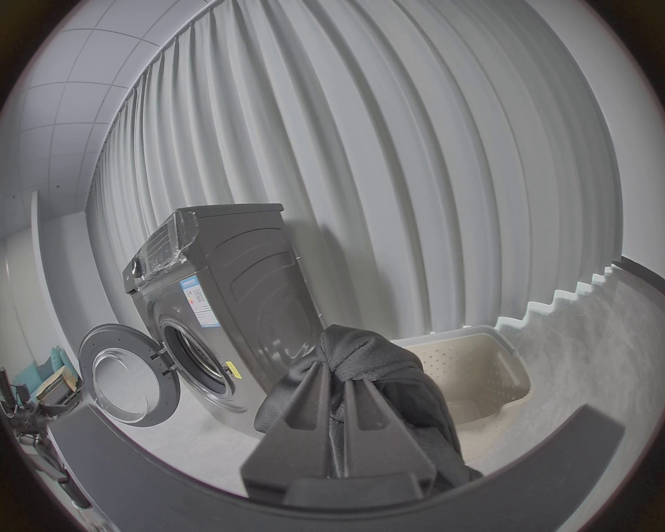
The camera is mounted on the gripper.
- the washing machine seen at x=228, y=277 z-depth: 0.35m
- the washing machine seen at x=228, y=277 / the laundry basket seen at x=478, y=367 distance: 0.73m
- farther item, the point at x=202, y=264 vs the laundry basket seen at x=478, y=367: The laundry basket seen at x=478, y=367
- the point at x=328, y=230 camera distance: 0.78m
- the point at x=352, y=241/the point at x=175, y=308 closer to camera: The point at x=175, y=308
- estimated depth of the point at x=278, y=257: 0.55m
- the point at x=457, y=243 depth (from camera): 0.66m
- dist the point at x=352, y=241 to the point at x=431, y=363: 0.54m
